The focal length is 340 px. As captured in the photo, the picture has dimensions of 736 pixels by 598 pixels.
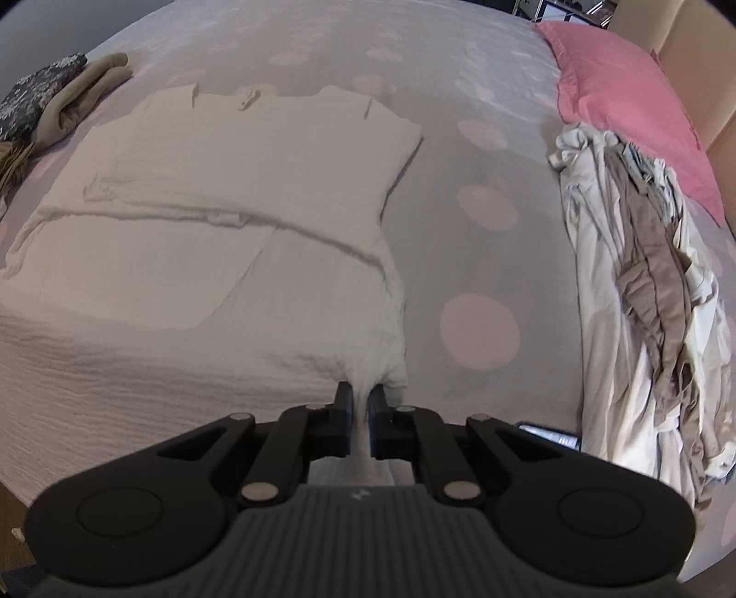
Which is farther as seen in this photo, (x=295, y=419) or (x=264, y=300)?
(x=264, y=300)

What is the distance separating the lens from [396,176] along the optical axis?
346mm

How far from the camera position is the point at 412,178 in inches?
13.91

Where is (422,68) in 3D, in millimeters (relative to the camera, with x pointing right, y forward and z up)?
(106, 504, 436)

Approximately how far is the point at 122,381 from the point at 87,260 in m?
0.148

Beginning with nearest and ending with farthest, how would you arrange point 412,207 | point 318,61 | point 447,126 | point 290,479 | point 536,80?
point 290,479
point 412,207
point 447,126
point 318,61
point 536,80

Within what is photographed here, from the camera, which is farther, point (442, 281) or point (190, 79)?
point (190, 79)

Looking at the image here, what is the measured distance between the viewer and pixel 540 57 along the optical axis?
66.3cm

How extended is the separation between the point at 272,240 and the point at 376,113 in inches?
9.56

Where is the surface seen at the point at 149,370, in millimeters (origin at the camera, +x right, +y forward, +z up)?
(-159, 223, -43)

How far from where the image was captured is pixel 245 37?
54.3 centimetres

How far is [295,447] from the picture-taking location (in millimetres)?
74

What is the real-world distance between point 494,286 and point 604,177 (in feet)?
0.682

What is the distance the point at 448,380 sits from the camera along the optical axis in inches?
10.16

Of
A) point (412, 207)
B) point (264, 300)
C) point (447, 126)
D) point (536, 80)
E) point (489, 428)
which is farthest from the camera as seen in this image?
point (536, 80)

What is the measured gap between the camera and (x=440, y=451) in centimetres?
7.3

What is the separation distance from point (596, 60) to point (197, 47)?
91.4cm

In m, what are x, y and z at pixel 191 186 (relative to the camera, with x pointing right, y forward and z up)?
(-0.179, 0.315, 0.132)

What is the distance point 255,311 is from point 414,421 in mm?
201

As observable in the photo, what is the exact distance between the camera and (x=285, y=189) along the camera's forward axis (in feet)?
1.060

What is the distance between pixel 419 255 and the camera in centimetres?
30.7

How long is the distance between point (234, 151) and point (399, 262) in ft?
0.758

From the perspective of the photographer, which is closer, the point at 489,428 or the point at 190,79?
the point at 489,428
